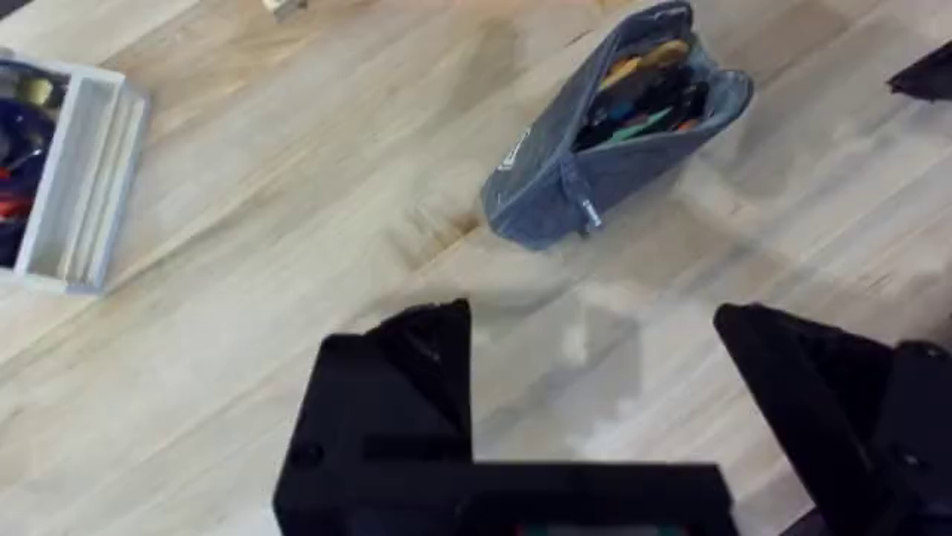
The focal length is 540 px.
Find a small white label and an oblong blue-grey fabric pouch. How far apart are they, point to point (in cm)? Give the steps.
Small white label: at (507, 164), depth ≈ 44.0 cm
Oblong blue-grey fabric pouch: at (554, 186), depth ≈ 40.7 cm
Offset in the image plane ≈ 4.0 cm
Depth offset = 44.0 - 40.7 = 3.3 cm
Total distance = sqrt(offset in the image plane^2 + depth offset^2) = sqrt(4.0^2 + 3.3^2) = 5.2 cm
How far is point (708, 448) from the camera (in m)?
0.462
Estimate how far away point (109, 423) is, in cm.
45.6
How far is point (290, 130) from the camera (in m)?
0.486
